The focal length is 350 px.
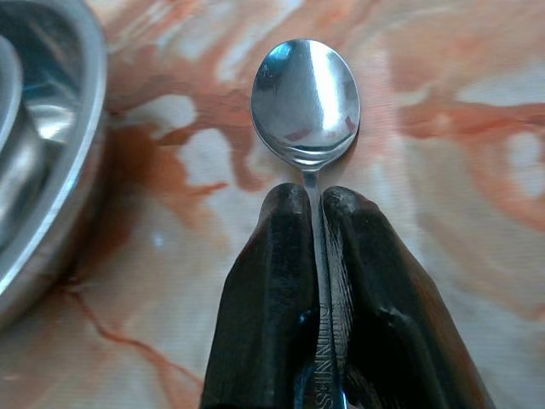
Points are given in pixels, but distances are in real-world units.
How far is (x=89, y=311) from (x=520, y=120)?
0.476 ft

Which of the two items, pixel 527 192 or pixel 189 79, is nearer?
pixel 527 192

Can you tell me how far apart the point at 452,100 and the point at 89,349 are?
0.14 metres

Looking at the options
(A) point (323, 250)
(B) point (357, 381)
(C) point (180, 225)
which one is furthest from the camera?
(C) point (180, 225)

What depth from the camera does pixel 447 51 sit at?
0.390ft

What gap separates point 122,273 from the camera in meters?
0.11

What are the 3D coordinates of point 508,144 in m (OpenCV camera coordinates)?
(0.070, -0.017, 0.102)

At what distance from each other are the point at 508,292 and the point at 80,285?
12.5 cm

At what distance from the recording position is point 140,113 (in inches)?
5.60

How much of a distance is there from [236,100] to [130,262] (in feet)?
0.24

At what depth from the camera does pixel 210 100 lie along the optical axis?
139 mm

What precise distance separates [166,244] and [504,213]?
0.332 ft

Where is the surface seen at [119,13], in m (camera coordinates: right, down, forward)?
(-0.079, -0.097, 0.174)

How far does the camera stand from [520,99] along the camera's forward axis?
0.346ft

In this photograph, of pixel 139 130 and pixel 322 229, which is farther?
pixel 139 130

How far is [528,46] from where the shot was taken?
111 mm

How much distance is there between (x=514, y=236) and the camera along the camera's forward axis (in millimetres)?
90

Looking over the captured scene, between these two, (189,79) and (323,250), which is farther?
(189,79)

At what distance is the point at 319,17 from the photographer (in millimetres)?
142

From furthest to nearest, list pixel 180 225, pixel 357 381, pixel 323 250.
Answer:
pixel 180 225 → pixel 323 250 → pixel 357 381

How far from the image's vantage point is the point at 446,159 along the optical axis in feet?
0.35

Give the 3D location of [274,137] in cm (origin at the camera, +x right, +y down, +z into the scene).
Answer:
(0.0, -2.0, 10.8)
